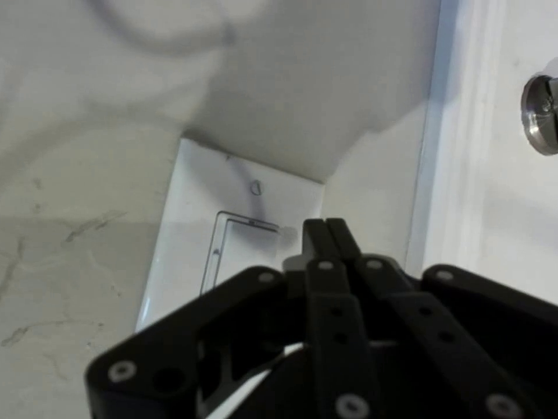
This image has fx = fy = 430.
how far away is the spot at (515, 99) from the camera in this shot
Options: 34 centimetres | 66 centimetres

34 centimetres

Depth estimate for the paddle at (247, 249), please.
Options: 33 centimetres | 20 centimetres | 12 centimetres

20 centimetres

I'm wondering how far the paddle at (247, 249) is from the spot at (515, 99).
Options: 26 centimetres | 53 centimetres | 76 centimetres | 37 centimetres

26 centimetres

In three-dimensional space, how far apart are the spot at (56, 22) and the spot at (354, 156)?
Options: 16 centimetres | 25 centimetres

16 centimetres

Give me the depth of the spot at (364, 107).
Options: 25 centimetres | 14 centimetres

25 centimetres

